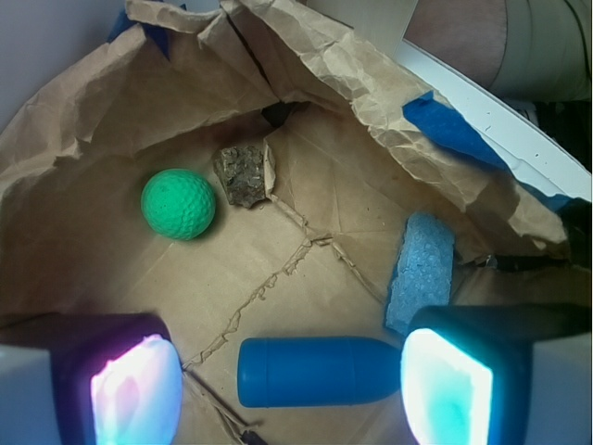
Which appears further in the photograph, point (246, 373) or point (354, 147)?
point (354, 147)

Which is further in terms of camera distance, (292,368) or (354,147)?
(354,147)

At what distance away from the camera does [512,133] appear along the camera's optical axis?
21.8cm

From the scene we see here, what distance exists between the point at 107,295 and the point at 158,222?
64mm

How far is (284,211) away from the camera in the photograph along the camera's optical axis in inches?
7.91

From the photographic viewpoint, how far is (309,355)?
0.152m

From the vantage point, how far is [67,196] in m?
0.152

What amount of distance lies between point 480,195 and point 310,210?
0.110 m

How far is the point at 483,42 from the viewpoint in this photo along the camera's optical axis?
30.6 cm

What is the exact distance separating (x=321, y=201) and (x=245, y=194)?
49mm

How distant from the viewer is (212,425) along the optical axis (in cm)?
16.9

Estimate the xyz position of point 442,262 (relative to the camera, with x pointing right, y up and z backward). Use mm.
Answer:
(89, -20, -166)

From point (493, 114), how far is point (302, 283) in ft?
0.639

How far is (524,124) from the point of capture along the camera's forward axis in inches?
8.68

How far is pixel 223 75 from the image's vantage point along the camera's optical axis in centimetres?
14.4

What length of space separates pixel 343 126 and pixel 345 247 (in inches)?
3.13

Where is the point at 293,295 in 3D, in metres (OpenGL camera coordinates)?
(0.007, -0.042, -0.187)

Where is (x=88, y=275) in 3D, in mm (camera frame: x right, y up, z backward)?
(-119, -30, -184)

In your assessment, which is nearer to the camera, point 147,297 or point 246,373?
point 246,373

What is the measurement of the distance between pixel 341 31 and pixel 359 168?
0.109m

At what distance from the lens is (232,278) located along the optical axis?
19.1 centimetres
